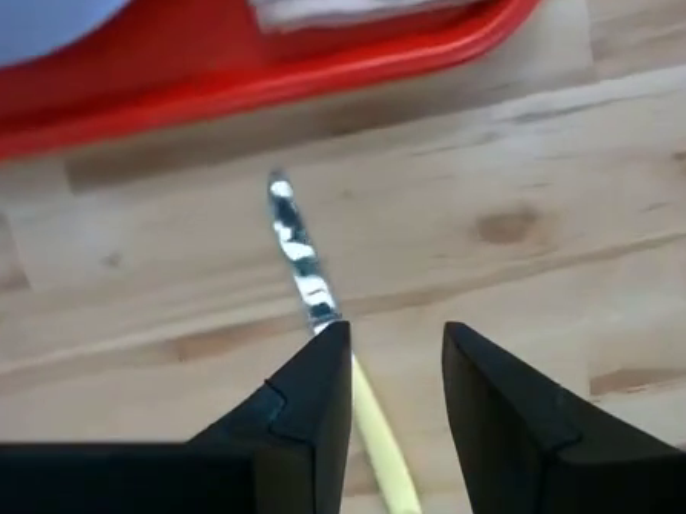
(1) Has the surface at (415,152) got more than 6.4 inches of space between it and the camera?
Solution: Yes.
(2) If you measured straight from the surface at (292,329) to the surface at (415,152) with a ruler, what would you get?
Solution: About 4.7 inches.
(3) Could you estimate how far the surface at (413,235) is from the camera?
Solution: About 10.8 inches.
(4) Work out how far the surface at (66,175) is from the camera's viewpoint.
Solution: About 10.6 inches.
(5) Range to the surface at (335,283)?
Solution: About 11.0 inches.
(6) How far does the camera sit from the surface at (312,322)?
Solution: About 11.1 inches.
